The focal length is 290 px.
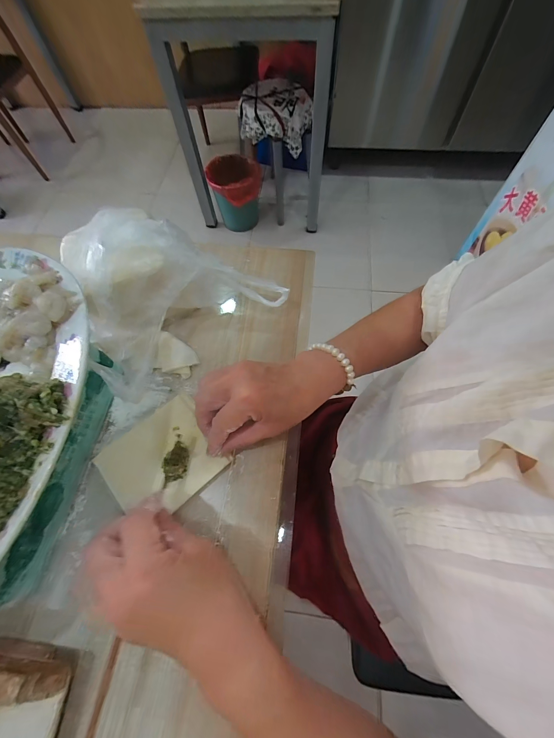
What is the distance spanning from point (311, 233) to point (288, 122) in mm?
473

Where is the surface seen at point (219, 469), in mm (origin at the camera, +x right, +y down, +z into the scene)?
(-56, 98, 283)

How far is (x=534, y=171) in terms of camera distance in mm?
897

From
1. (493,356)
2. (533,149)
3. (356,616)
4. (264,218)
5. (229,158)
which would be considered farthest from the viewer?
(264,218)

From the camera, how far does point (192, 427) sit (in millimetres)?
301

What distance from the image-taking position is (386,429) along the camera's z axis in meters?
0.302

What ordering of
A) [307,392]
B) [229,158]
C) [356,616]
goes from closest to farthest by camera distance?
[307,392] < [356,616] < [229,158]

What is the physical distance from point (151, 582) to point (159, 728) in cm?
15.0

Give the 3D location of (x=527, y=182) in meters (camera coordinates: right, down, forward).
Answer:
(0.800, -0.597, 0.925)

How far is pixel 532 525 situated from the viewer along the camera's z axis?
14.2 cm

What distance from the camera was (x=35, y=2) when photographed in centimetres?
152.2

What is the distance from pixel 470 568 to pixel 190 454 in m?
0.234

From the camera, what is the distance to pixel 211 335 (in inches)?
14.08

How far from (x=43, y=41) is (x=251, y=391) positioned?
279.7cm

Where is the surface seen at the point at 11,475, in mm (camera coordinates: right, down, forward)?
(-172, 69, 187)

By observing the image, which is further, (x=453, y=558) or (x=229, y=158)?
(x=229, y=158)

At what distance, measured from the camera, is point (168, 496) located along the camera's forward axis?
27.0 cm

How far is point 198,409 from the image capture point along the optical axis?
0.263 meters

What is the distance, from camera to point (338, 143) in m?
1.559

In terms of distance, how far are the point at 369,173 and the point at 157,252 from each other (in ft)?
6.039

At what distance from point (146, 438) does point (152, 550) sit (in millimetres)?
128

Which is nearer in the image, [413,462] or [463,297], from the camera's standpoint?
[413,462]

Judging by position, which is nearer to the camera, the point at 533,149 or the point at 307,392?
the point at 307,392
